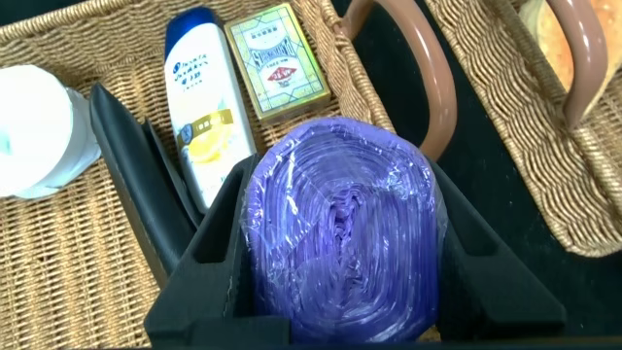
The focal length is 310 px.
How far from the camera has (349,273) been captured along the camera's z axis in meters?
0.074

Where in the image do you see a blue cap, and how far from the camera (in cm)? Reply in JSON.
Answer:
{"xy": [190, 24], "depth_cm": 25.8}

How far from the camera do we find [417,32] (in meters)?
0.150

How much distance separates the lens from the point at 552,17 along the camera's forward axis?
0.236 metres

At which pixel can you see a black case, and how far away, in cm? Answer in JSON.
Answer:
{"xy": [135, 166], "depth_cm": 19.7}

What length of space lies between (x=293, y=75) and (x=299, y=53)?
0.070ft

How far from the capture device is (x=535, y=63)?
8.30 inches

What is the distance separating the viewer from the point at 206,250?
0.267 ft

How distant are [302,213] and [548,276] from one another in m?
0.251

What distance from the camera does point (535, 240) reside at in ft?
0.792

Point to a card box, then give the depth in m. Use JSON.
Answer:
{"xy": [277, 60], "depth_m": 0.269}

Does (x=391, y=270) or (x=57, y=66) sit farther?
(x=57, y=66)

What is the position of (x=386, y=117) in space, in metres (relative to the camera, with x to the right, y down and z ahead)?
(0.052, -0.036, 0.202)

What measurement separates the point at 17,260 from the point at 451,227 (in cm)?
32.8

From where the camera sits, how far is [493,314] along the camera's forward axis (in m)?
0.062

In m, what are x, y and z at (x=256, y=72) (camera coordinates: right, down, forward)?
(-0.041, -0.086, 0.266)

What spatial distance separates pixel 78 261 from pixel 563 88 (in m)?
0.374

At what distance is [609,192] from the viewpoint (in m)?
0.185

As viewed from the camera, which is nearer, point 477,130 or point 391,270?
point 391,270

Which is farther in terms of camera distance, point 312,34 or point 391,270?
point 312,34
